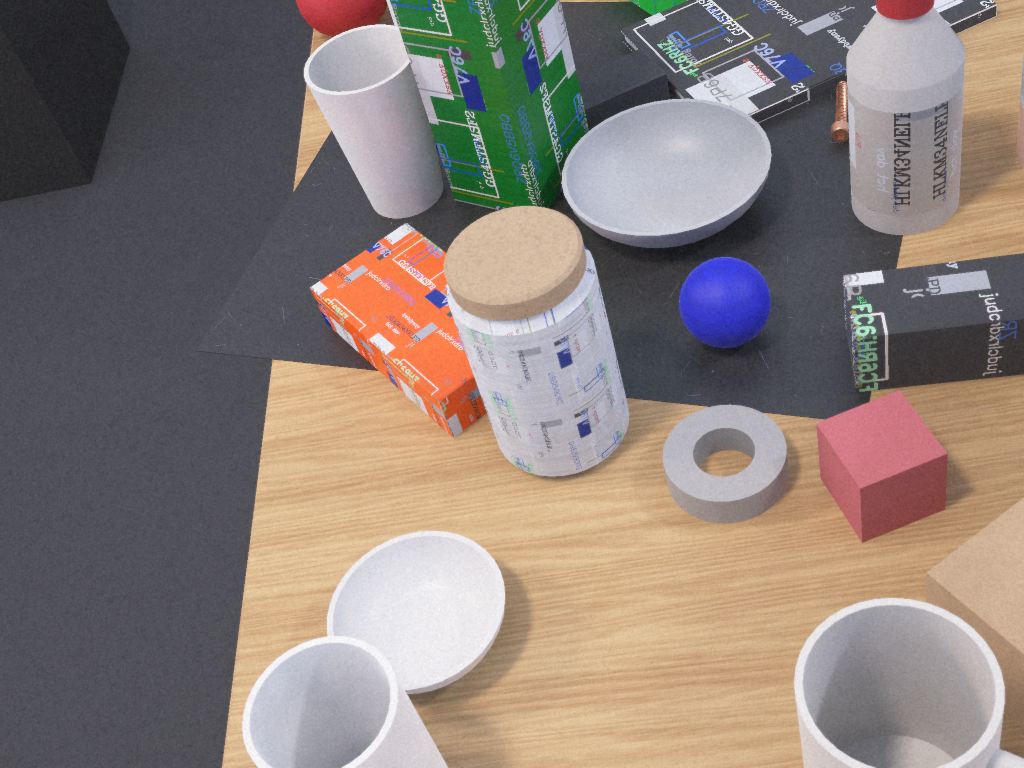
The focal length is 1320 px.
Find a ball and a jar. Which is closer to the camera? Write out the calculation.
Ball: pixel (725, 302), depth ~ 71.6 cm
Jar: pixel (537, 339), depth ~ 63.2 cm
Compare the depths: 63.2 < 71.6
Closer: jar
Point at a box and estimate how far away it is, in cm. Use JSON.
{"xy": [405, 324], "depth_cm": 77.4}
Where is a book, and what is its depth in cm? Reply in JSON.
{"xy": [767, 47], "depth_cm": 91.6}
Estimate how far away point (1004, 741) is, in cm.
56.9
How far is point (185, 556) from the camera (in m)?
1.912
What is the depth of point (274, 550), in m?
0.727
